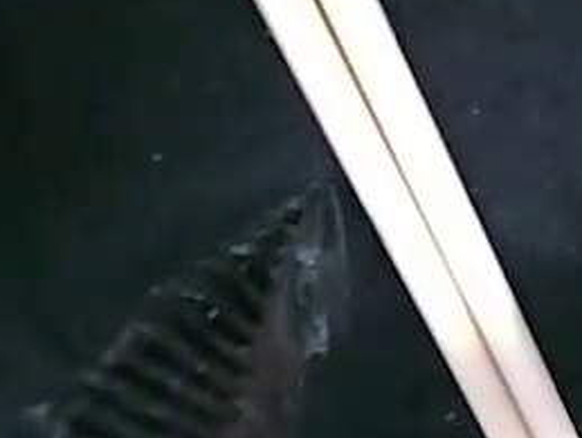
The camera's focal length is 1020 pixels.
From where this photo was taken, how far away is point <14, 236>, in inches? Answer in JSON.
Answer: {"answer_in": 5.3}
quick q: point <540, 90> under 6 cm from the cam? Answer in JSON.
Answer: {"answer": false}
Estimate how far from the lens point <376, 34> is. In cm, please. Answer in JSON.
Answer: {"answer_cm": 11.4}
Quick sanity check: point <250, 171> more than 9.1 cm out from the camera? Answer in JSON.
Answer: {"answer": true}
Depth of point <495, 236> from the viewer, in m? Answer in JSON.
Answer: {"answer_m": 0.128}
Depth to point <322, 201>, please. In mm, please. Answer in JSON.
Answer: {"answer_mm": 124}
